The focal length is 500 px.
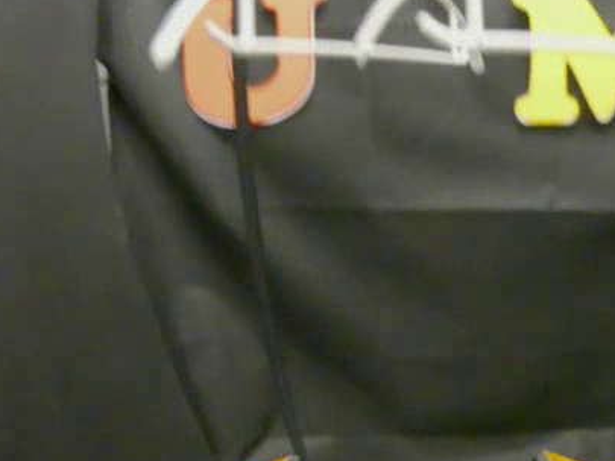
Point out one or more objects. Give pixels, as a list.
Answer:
- black rack pole (261,278)

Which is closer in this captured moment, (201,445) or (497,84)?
(497,84)

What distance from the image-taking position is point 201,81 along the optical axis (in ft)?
2.821

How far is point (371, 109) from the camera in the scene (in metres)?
0.762

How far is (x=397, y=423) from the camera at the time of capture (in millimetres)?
983

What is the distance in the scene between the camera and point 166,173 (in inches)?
37.12

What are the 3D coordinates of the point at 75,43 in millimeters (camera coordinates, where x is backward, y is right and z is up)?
(-790, -467, 395)

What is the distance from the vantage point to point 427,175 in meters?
0.765

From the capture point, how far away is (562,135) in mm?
678

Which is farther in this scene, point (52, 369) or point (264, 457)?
point (264, 457)

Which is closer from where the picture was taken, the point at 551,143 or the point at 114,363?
the point at 551,143

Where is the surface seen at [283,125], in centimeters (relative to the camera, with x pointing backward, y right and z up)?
(-81.4, -4.7, 20.0)

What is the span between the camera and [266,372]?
1.063m

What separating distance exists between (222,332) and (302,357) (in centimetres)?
18.0

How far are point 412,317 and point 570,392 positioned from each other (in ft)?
1.188

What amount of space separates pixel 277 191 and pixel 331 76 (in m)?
0.241

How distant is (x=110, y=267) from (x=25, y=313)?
213 millimetres

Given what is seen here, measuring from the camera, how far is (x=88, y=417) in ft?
2.799
